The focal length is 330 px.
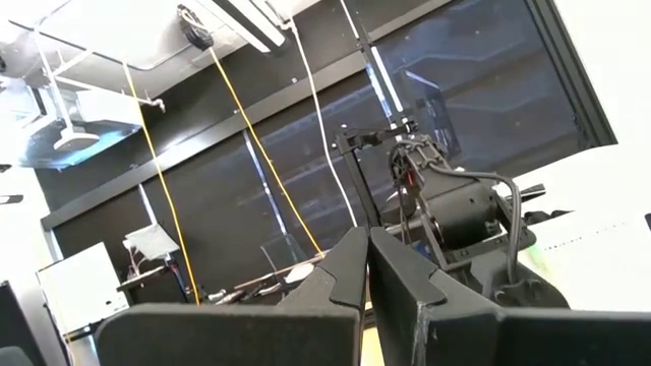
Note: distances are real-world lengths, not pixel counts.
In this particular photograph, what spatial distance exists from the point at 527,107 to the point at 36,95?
408.0cm

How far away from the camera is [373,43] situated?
9.862 feet

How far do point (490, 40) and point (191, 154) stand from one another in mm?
2987

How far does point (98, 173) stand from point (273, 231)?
6.646ft

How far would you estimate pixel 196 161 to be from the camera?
3325 millimetres

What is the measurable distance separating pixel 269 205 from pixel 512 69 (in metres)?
2.487

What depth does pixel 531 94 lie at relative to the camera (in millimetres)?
2757

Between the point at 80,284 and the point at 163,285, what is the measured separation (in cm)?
114.3

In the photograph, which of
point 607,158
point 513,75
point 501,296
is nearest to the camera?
point 501,296

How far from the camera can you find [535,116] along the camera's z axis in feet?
9.012

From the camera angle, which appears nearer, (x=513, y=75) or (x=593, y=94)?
(x=593, y=94)

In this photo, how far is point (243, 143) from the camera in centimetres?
324.1

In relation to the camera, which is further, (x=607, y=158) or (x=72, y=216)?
(x=72, y=216)

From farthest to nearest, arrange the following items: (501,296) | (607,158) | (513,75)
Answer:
(513,75)
(607,158)
(501,296)

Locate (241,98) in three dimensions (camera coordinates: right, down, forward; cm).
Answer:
(-85.8, -86.8, 323.8)

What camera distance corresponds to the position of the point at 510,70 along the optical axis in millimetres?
2796

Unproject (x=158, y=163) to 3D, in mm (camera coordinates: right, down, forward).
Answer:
(-1757, -237, 3376)

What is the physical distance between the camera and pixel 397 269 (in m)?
0.073

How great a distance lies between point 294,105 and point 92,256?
254.6cm

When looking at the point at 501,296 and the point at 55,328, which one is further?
the point at 55,328

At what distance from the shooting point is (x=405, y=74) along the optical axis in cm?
295.1

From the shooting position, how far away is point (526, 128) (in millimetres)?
2760

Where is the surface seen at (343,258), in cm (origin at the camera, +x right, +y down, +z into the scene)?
(0.4, 1.7, 7.9)
